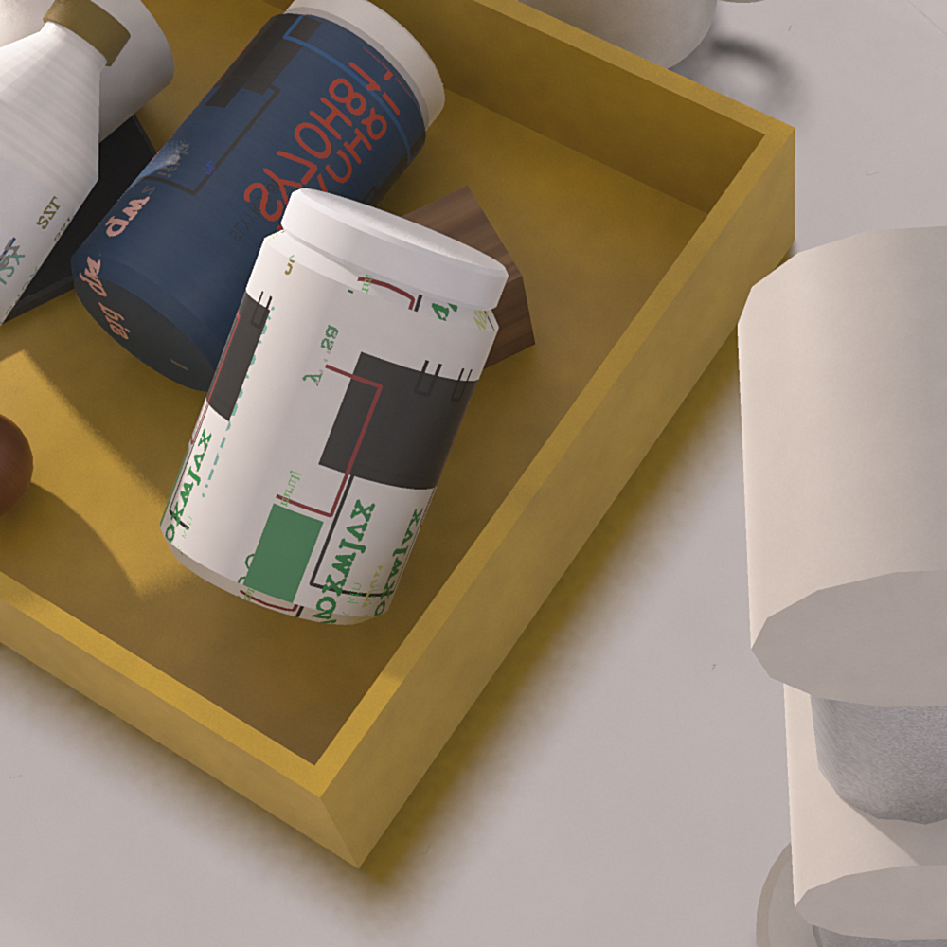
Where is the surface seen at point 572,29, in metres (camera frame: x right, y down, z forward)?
(0.037, -0.168, 0.866)

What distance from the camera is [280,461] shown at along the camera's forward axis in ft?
2.49

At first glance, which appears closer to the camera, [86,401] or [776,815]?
[776,815]

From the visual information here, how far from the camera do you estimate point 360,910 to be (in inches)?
31.34

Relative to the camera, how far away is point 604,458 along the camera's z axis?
0.82 metres

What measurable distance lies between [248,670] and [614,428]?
0.16 metres

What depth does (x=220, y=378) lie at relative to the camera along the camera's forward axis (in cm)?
78.1

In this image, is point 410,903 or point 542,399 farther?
point 542,399

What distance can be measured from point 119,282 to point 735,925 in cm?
31.8

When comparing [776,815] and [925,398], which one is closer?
[925,398]

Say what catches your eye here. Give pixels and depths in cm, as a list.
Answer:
- jar (241, 170): 84.8 cm

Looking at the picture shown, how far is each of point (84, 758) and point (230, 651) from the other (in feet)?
0.21

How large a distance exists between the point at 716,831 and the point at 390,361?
7.87 inches

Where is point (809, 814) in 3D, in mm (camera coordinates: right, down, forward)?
(86, 87, 587)

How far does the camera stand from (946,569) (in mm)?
409

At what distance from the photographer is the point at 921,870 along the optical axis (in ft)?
1.85

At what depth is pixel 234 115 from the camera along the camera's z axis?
859 millimetres

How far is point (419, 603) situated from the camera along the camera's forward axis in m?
0.84
